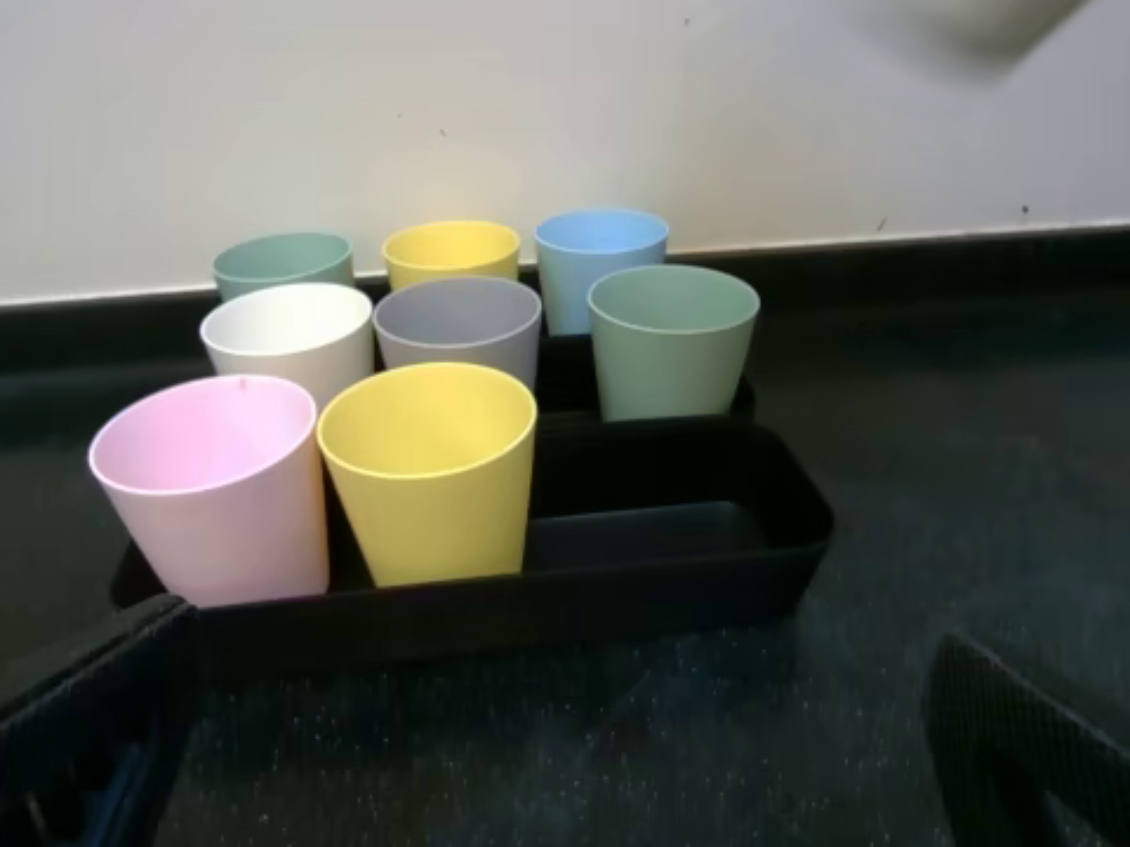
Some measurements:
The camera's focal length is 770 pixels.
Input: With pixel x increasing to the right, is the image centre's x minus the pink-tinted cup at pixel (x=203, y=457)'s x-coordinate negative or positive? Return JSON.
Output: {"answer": "positive"}
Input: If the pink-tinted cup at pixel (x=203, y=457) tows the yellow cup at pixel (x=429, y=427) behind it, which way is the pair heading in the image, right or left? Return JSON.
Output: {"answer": "left"}
